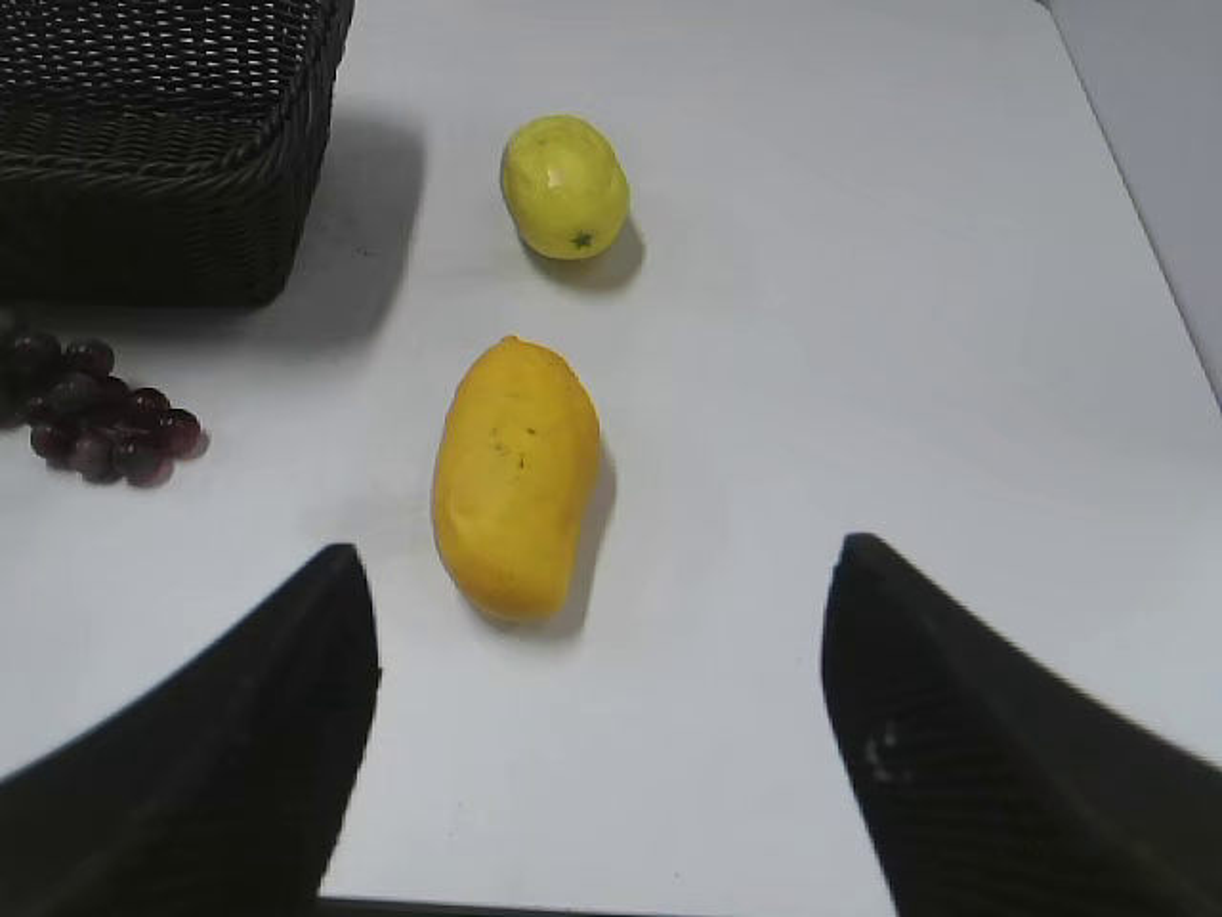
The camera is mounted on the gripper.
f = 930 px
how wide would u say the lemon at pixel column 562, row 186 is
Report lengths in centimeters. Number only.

5.6

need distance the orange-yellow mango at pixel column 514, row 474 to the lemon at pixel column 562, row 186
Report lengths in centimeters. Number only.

14.8

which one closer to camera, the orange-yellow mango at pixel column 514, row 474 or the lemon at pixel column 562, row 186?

orange-yellow mango

